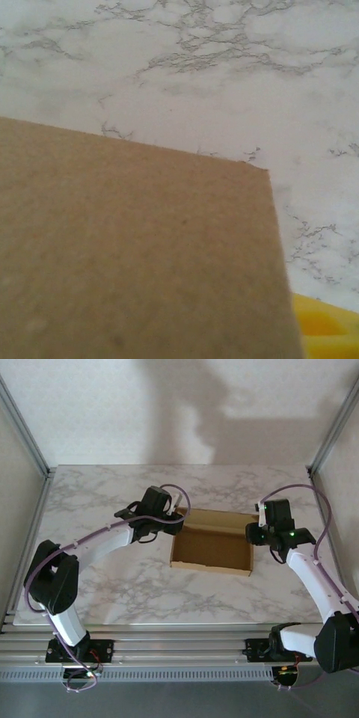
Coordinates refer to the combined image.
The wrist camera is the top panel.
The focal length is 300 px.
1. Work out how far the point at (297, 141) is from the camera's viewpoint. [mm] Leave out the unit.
266
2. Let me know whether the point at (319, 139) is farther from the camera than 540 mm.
no
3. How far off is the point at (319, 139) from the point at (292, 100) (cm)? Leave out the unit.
4.5
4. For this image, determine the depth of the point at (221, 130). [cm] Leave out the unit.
27.3
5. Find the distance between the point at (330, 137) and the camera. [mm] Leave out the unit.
265
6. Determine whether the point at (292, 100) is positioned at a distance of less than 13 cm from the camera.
no
